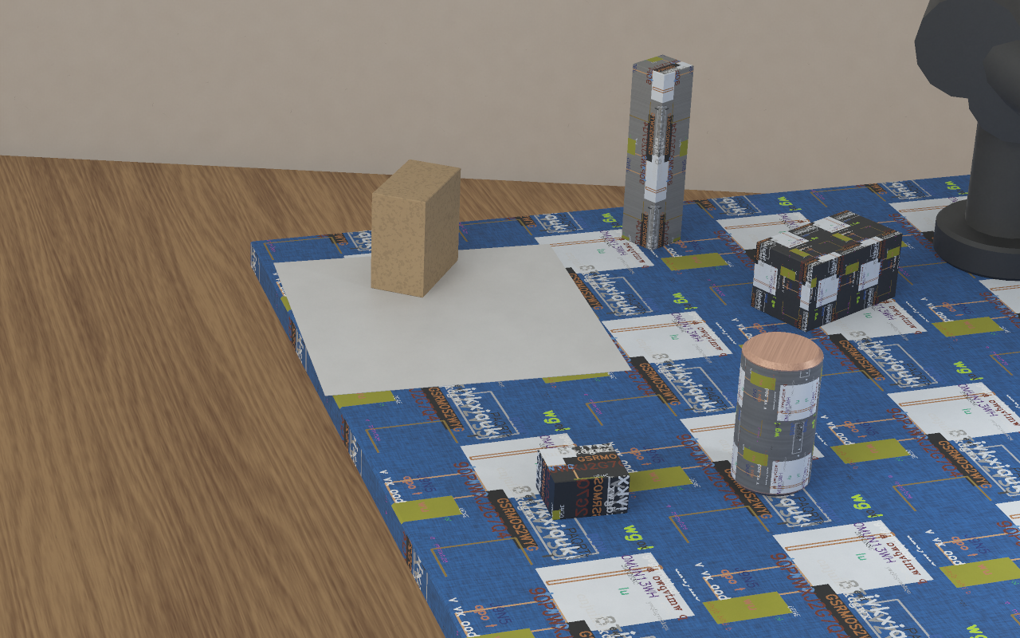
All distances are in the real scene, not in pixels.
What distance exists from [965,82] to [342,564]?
1392mm

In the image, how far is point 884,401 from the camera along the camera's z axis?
6.759 feet

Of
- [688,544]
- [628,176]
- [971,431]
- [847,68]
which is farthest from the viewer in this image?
[847,68]

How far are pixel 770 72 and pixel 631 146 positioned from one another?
2.243 meters

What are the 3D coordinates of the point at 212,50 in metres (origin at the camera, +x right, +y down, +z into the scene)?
(-0.581, -0.524, 4.524)

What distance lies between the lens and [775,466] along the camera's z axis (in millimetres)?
1884

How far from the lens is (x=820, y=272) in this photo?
2.161 m

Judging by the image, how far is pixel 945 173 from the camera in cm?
458.0

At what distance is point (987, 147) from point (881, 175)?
7.602ft

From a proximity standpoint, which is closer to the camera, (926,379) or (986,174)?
(926,379)

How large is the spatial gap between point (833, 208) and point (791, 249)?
0.285m

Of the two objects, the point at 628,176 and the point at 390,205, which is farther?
the point at 628,176

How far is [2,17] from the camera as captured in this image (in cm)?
451.1

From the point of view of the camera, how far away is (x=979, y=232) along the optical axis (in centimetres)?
232.2

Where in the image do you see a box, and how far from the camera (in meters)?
[657, 151], 2.290 meters

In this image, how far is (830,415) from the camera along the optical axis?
2033mm

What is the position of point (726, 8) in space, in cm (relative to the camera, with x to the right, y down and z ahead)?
(41.6, -59.6, 444.9)

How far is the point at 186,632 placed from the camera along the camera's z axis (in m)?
3.137
